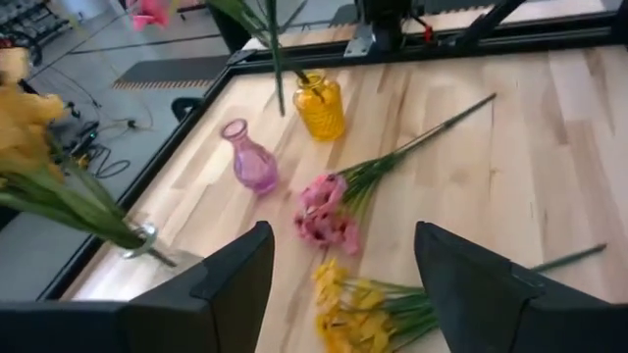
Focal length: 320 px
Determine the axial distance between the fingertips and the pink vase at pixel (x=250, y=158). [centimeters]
31.9 cm
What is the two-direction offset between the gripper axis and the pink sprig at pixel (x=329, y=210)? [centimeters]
0.3 cm to the right, 9.5 cm down
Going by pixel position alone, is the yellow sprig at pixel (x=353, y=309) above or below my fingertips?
below
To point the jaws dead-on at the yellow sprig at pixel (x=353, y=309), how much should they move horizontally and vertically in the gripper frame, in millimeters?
24 mm to the right, 160 mm down
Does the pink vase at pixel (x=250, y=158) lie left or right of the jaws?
left
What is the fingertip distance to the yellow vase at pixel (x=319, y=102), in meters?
0.381 m
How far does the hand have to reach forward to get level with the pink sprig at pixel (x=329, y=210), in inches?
8.6 in
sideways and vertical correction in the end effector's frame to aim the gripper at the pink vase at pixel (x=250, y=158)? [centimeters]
10.1 cm to the left, 6.5 cm down
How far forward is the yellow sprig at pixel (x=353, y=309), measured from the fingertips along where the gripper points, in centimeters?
14.1 cm
